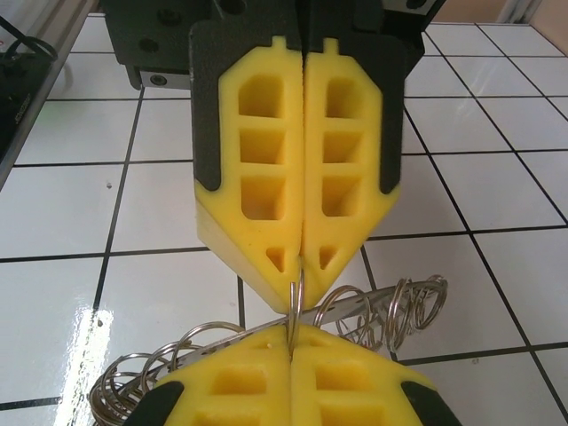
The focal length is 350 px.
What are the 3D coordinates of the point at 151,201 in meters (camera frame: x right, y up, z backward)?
(-0.114, 0.013, -0.300)

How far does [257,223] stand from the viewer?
0.082m

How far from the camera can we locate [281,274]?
8.4 cm

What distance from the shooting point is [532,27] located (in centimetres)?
58.0

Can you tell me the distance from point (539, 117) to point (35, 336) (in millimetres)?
546

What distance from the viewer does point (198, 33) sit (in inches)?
3.08

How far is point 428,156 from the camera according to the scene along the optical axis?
0.361 meters

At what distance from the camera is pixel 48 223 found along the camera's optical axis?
279mm

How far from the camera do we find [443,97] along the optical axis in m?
0.432

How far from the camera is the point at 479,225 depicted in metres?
0.310

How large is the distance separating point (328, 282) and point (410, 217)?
0.245m

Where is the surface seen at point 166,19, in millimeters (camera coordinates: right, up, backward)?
(-33, 56, -98)

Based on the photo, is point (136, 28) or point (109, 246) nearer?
point (136, 28)

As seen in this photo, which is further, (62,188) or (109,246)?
(62,188)

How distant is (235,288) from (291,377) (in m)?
0.196

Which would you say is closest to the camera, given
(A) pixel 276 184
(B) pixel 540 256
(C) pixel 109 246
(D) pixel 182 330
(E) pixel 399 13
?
(A) pixel 276 184

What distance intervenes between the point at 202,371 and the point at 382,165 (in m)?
0.063
